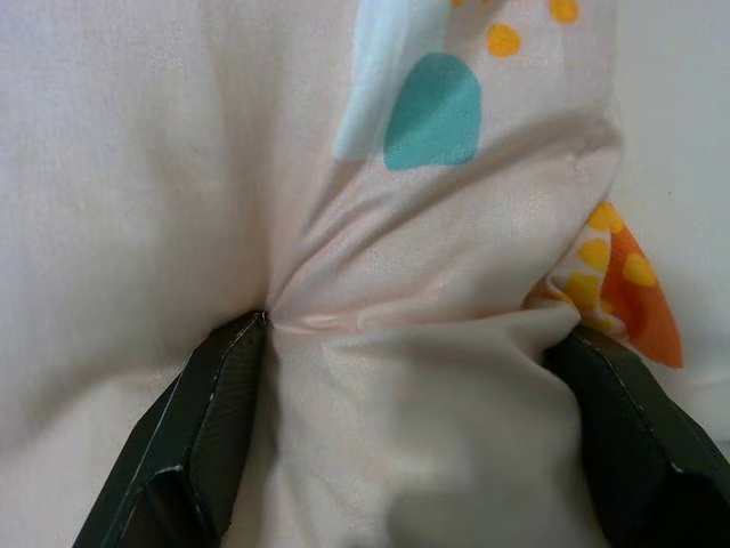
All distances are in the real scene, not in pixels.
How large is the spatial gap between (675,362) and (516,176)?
56mm

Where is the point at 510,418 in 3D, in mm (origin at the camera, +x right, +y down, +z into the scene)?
(27, 27, 82)

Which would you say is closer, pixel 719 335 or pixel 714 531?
pixel 714 531

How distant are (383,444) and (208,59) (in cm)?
7.1

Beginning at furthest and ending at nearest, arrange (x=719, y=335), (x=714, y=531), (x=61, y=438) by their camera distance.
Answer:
1. (x=719, y=335)
2. (x=61, y=438)
3. (x=714, y=531)

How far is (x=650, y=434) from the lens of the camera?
0.07m

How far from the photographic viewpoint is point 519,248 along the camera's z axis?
0.08 meters

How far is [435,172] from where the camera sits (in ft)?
0.27

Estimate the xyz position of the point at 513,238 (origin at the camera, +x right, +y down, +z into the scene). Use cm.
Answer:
(2.8, -0.6, 8.4)

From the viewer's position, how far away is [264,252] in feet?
0.30

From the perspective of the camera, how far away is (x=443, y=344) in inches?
3.21

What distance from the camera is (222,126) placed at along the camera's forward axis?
7.8 centimetres

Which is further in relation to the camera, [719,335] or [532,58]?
[719,335]

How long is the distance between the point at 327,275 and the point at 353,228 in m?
0.01

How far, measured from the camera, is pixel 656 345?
3.85 inches

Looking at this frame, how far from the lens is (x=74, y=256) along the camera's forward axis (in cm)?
7.6

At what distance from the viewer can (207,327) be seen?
0.09 meters

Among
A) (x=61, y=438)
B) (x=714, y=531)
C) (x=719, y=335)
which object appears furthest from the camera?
(x=719, y=335)

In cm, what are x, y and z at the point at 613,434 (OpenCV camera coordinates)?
(4.4, 2.8, 7.9)

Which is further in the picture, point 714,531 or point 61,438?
point 61,438

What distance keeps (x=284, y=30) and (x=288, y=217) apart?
3.2 cm

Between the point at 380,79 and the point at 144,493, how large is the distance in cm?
7.1
